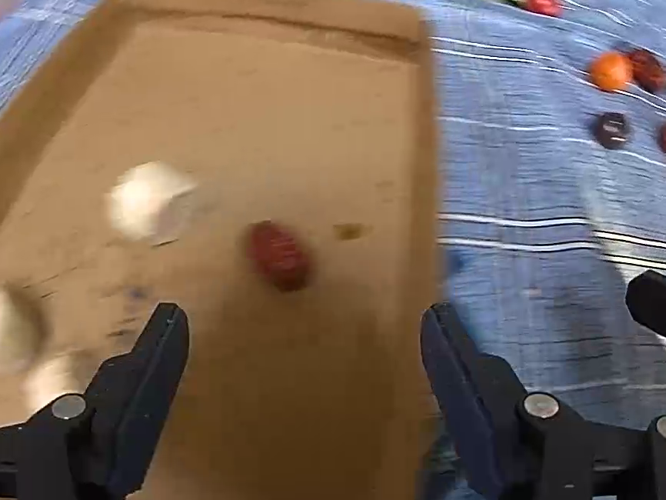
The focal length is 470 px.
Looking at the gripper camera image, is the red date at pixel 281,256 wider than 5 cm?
No.
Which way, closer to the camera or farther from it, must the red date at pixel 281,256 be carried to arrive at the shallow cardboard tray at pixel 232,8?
Farther.
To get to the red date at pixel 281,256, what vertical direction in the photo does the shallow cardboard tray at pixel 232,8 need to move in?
Down.
